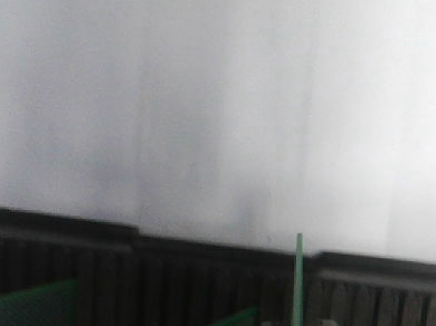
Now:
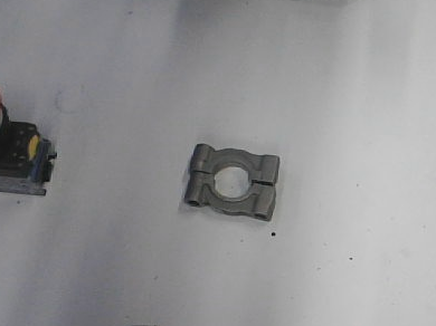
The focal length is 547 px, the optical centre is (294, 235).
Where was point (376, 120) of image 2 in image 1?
out of view
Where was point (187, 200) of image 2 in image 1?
out of view
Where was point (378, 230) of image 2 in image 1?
out of view
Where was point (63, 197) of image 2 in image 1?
out of view
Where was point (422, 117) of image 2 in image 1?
out of view
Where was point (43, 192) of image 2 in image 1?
out of view
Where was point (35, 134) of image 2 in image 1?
out of view
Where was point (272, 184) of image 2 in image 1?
out of view
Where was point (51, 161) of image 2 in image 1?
out of view
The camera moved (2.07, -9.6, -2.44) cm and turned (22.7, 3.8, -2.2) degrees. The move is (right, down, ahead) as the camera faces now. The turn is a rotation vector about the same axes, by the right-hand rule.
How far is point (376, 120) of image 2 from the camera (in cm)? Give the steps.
In image 1: out of view, so can't triangulate
Estimated depth ≈ 35.5 cm
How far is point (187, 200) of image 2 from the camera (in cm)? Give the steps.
In image 1: out of view, so can't triangulate
Estimated depth ≈ 32.5 cm
